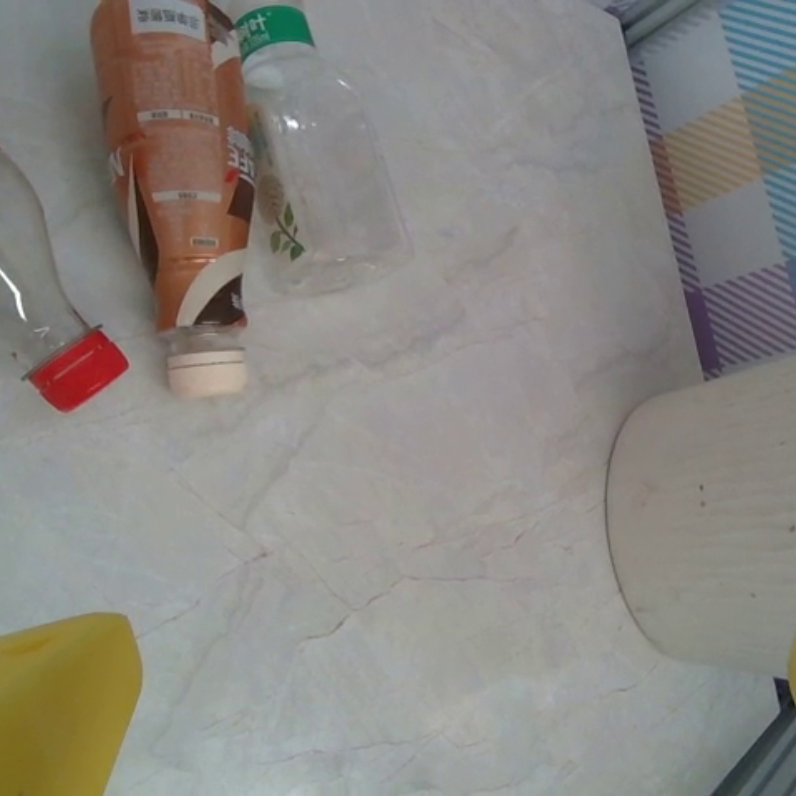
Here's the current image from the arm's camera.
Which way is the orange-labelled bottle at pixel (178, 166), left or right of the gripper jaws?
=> Left.
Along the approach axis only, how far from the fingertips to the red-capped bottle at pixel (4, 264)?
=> 0.148 meters.
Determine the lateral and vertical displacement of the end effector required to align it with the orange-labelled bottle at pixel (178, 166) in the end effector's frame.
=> 0.111 meters to the left, 0.043 meters up.
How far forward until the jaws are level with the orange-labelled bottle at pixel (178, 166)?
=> 0.202 meters.
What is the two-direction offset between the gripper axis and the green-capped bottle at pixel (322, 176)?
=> 0.064 meters to the left, 0.033 meters up.
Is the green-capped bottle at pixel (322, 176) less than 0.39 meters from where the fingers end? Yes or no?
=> Yes.
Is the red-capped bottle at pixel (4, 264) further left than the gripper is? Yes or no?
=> Yes.
